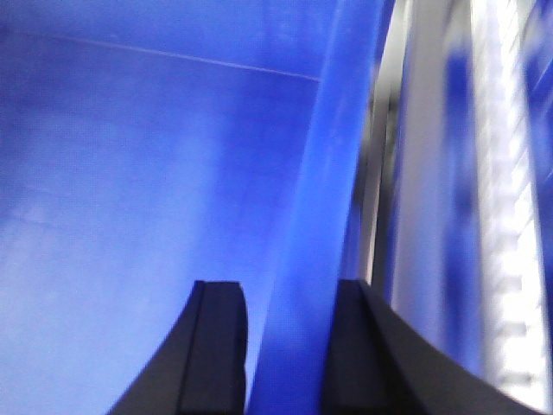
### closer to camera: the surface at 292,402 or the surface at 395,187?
The surface at 292,402 sits closer.

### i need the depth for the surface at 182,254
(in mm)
About 276 millimeters from the camera.

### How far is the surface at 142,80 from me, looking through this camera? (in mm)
Its depth is about 328 millimeters.

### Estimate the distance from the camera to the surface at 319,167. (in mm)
Looks like 147 millimeters.

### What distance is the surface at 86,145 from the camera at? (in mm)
307 millimeters or so.

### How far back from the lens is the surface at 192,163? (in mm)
Maybe 300 millimeters.

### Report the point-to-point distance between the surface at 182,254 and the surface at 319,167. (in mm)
~156 millimeters

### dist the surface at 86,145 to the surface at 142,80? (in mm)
About 65 millimeters.

